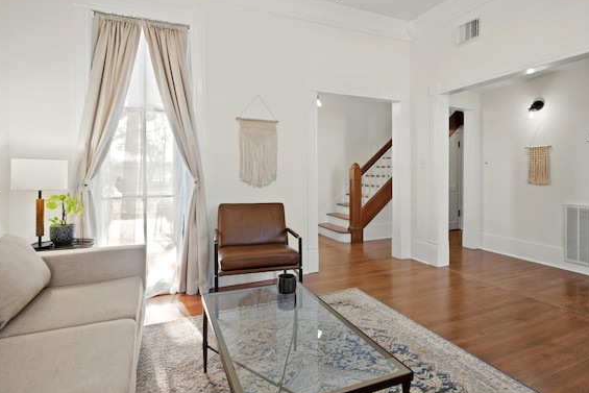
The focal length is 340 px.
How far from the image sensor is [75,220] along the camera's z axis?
314cm

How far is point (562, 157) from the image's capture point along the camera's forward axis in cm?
428

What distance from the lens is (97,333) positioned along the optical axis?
1.61 meters

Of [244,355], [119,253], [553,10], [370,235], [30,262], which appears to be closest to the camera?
[244,355]

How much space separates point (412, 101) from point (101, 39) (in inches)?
150

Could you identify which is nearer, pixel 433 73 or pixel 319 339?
pixel 319 339

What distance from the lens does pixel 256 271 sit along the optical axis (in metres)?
3.15

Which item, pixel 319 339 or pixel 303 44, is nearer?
pixel 319 339

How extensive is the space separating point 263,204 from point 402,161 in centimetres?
222

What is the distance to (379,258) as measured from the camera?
193 inches

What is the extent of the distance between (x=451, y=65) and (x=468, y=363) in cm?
345

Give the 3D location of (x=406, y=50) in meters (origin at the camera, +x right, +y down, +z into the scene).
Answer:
(1.58, -2.07, 4.77)

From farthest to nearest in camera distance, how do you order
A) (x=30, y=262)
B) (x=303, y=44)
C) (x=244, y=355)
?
(x=303, y=44)
(x=30, y=262)
(x=244, y=355)

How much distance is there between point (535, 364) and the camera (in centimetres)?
212

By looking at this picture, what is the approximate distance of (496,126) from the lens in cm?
511

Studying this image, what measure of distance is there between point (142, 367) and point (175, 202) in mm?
1799

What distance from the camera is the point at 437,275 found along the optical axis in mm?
4005

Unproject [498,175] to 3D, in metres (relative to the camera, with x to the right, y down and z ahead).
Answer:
(3.13, -0.32, 5.12)

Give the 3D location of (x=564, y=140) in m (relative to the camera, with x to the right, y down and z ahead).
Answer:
(3.47, -0.72, 4.25)

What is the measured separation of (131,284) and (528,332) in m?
2.88

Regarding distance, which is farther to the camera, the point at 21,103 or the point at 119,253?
the point at 21,103

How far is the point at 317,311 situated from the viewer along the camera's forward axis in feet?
6.62

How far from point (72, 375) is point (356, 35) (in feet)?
14.6
